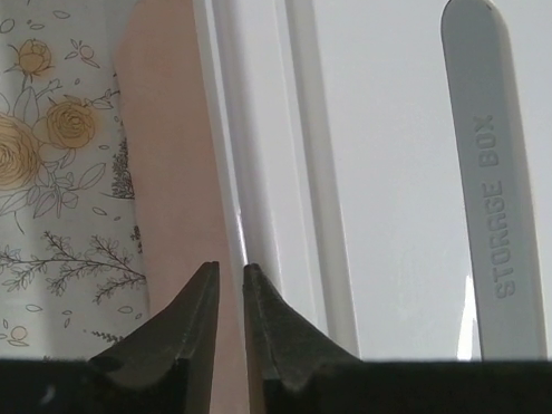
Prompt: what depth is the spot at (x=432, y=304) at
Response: 18.5 cm

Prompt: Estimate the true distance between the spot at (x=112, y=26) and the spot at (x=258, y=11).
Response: 16.2 cm

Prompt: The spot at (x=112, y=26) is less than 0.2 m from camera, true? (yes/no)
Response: no

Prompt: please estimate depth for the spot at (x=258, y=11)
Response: 15.3 cm

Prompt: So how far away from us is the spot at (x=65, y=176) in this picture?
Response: 25.6 cm

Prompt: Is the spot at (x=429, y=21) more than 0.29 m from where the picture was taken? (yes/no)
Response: no

